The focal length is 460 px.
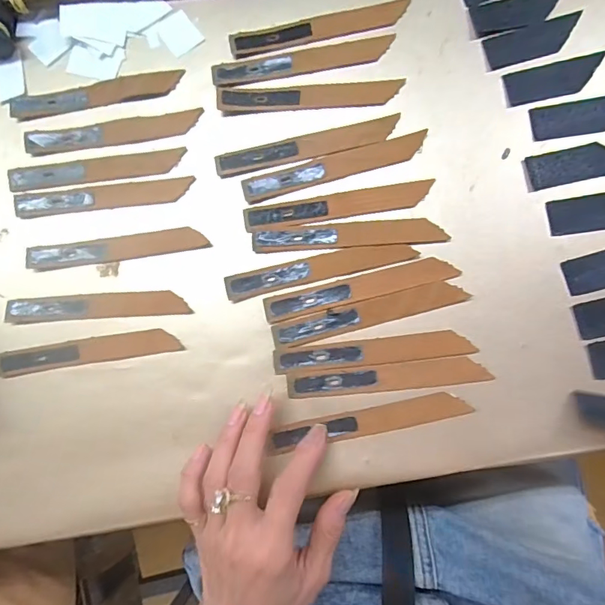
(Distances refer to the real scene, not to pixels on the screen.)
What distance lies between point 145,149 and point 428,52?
0.205 m

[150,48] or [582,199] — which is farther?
[150,48]

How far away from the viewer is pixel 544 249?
295mm

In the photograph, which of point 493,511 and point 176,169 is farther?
point 493,511

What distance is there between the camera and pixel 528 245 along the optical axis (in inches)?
11.65

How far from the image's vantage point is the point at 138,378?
30.6 cm

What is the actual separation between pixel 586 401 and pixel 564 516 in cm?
14.5

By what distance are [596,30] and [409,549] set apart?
15.11 inches

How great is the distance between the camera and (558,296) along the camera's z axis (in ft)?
0.957

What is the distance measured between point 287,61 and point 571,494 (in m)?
0.400

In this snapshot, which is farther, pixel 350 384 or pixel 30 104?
pixel 30 104

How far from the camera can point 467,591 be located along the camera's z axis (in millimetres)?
333

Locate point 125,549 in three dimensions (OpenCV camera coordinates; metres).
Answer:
(-0.232, 0.323, 0.605)

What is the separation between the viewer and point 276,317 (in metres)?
0.302

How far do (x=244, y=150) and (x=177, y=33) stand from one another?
101 millimetres

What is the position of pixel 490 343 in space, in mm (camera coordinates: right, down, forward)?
(119, 26, 292)

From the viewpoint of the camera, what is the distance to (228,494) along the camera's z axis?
10.12 inches

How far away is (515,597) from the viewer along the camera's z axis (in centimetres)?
34.0

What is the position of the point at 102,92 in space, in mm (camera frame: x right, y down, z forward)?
(-142, -150, 328)

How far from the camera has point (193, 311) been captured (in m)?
0.309

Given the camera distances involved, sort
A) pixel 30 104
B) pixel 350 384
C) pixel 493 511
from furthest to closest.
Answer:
1. pixel 493 511
2. pixel 30 104
3. pixel 350 384

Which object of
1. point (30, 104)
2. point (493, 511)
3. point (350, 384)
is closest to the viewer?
point (350, 384)

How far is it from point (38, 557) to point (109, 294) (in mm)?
310
